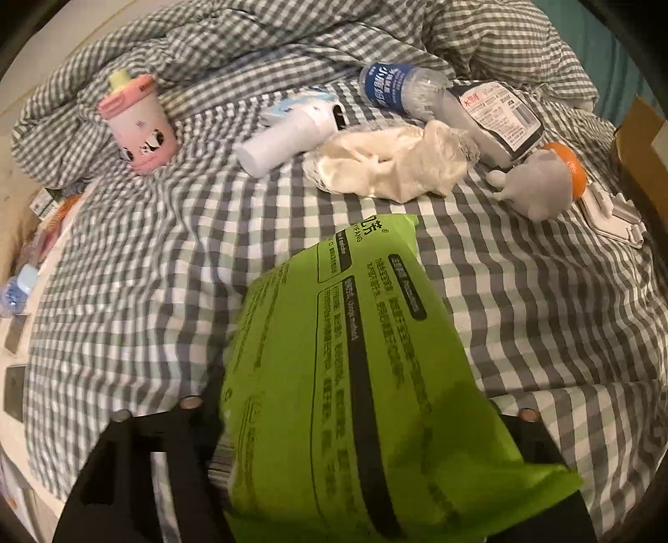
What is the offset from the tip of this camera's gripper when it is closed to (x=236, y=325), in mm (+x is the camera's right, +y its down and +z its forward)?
(-47, -14, 2)

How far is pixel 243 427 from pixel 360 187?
14.5 centimetres

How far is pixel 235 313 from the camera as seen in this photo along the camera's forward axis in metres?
0.136

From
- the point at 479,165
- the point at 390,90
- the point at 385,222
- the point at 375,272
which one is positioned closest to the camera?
the point at 375,272

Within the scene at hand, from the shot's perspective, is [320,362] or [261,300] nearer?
[320,362]

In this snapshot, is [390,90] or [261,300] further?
[390,90]

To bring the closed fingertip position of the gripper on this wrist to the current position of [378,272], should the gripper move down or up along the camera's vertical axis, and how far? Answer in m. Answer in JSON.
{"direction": "up", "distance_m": 0.039}

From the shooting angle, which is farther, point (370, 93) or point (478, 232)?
point (370, 93)

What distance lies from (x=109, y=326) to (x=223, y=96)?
35.2cm

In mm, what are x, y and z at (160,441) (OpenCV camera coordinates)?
(-53, 50, 59)

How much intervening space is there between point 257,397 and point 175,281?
4.42 inches

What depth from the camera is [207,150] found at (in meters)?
0.242

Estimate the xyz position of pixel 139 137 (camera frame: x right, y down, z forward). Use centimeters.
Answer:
(-24.2, -19.4, 22.9)

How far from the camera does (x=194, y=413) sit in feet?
0.228

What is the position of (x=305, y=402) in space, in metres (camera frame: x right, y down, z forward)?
(-0.005, 0.032, 0.065)

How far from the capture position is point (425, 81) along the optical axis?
0.183 m

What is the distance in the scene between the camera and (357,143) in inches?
5.71

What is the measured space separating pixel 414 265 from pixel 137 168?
1.267 ft

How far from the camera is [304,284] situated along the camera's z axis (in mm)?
103

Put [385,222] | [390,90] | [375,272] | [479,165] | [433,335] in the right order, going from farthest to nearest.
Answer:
1. [390,90]
2. [479,165]
3. [385,222]
4. [375,272]
5. [433,335]

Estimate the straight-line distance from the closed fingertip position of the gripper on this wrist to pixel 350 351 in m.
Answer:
0.063

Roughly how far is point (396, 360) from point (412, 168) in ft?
0.387

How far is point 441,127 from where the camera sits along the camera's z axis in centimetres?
11.5

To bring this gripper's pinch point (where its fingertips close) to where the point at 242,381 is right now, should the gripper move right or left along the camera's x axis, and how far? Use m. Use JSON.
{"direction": "left", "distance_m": 0.028}

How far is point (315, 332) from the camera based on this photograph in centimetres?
8.1

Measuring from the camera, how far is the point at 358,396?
0.059m

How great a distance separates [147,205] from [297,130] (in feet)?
0.546
